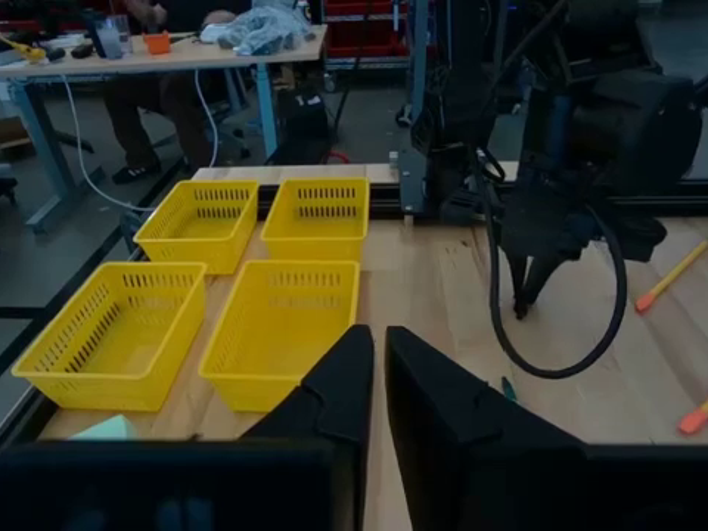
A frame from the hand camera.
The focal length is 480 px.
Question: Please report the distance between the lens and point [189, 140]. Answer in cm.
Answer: ~241.7 centimetres

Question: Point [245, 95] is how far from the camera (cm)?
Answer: ~263.3 centimetres

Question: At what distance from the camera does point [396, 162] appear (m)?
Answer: ~0.754 metres

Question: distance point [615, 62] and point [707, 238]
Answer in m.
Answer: ~0.350 metres

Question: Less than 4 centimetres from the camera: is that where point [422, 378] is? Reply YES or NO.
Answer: NO

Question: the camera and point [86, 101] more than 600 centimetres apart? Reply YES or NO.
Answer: NO

